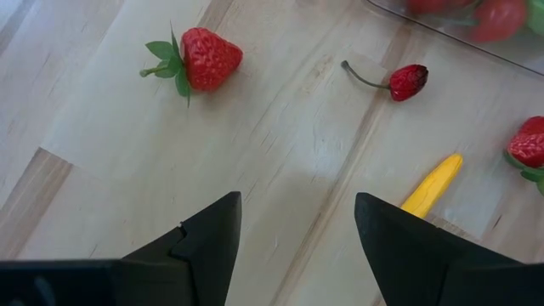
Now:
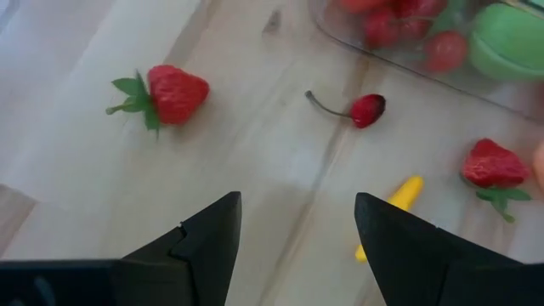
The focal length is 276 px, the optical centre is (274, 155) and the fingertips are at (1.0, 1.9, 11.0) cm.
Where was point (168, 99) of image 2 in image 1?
[201, 63]
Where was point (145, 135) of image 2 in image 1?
[177, 102]
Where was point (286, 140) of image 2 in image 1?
[319, 113]
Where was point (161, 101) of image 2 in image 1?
[194, 65]
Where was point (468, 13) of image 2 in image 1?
out of view
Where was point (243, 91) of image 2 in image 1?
[277, 59]
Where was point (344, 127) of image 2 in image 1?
[381, 101]
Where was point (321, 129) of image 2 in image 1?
[356, 102]
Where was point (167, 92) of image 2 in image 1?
[200, 55]
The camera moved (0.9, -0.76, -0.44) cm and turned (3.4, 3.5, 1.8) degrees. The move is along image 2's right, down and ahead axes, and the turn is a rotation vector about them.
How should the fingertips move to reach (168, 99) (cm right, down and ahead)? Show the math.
In image 1: (201, 63)
Lens distortion: small
With the camera's turn undone = (201, 63) rotated by (-3.4, -3.5, -1.8) degrees = (181, 82)
Parallax in y = 82 - 99 = -17 px
Pixels from centre = 82 - 155 = -73 px
Depth = (focal length * move down - pixels from centre * move ahead) / parallax = (276 * (-0.76) - (-73) * (-0.44)) / (-17) = (-209.76 - 32.12) / (-17) = -241.88 / (-17) = 14.2 cm
Right of the camera = (x - centre x) * depth / focal length = (168 - 274) * 14.2 / 276 = -5.5 cm
Down from the camera = (y - centre y) * depth / focal length = (99 - 155) * 14.2 / 276 = -2.9 cm
Offset = (right, down, depth) - fingertips = (-5.5, -2.9, 14.2) - (1.0, 1.9, 11.0) = (-6.5, -4.8, 3.2) cm
Between the fingers? no
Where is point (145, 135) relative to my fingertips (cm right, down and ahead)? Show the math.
In image 1: (177, 102)
Lens distortion: small
With the camera's turn undone = (177, 102) rotated by (-3.4, -3.5, -1.8) degrees = (157, 121)
Parallax in y = 121 - 135 = -14 px
Pixels from centre = 121 - 155 = -34 px
Depth = (focal length * move down - pixels from centre * move ahead) / parallax = (276 * (-0.76) - (-34) * (-0.44)) / (-14) = (-209.76 - 14.96) / (-14) = -224.72 / (-14) = 16.1 cm
Right of the camera = (x - centre x) * depth / focal length = (145 - 274) * 16.1 / 276 = -7.5 cm
Down from the camera = (y - centre y) * depth / focal length = (135 - 155) * 16.1 / 276 = -1.2 cm
Offset = (right, down, depth) - fingertips = (-7.5, -1.2, 16.1) - (1.0, 1.9, 11.0) = (-8.5, -3.1, 5.1) cm
Between the fingers? no
